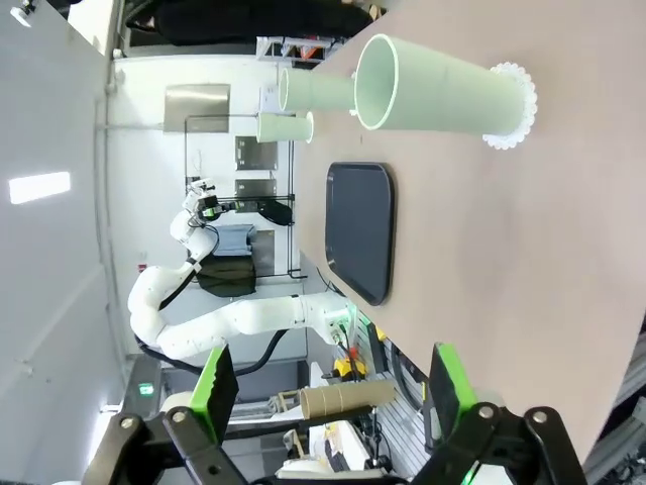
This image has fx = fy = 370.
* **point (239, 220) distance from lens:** 451.8 cm
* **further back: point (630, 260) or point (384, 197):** point (384, 197)
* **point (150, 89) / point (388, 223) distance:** 446.8 cm
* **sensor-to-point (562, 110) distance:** 26.9 cm
